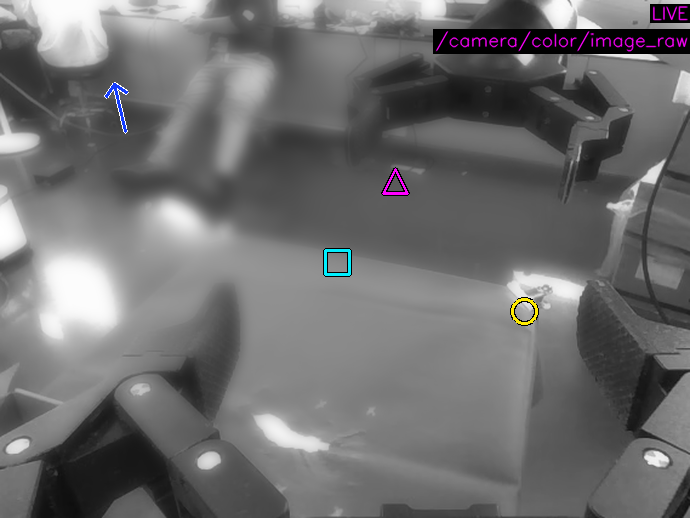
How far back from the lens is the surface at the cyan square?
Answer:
Roughly 3.1 ft
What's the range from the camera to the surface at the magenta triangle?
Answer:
Roughly 10.1 ft
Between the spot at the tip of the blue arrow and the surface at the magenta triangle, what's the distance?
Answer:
Roughly 7.8 ft
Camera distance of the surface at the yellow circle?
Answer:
Roughly 2.7 ft
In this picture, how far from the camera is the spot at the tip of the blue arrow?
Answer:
Roughly 13.3 ft
